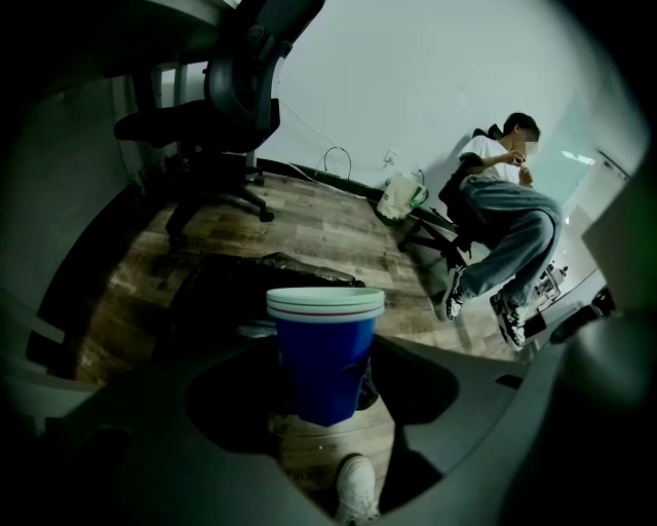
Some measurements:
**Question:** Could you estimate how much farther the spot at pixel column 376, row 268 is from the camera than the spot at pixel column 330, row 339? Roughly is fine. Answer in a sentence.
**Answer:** Measured from the camera, the spot at pixel column 376, row 268 sits behind the spot at pixel column 330, row 339 by 666 mm.

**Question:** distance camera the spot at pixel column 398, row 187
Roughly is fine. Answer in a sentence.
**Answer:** Looking through the camera, the spot at pixel column 398, row 187 is about 878 mm away.

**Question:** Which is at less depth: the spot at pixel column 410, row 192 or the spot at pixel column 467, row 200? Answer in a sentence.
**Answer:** Of the spot at pixel column 410, row 192 and the spot at pixel column 467, row 200, the lower depth value goes to the spot at pixel column 467, row 200.

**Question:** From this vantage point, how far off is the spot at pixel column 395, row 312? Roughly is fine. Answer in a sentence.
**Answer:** Seen from the camera, the spot at pixel column 395, row 312 lies at a depth of 606 mm.

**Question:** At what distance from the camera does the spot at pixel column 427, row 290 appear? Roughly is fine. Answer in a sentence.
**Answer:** Measured from the camera, the spot at pixel column 427, row 290 is 756 mm away.

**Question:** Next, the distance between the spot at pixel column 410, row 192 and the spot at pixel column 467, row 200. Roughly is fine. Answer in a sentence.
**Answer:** The estimated distance from the spot at pixel column 467, row 200 to the spot at pixel column 410, row 192 is 365 mm.

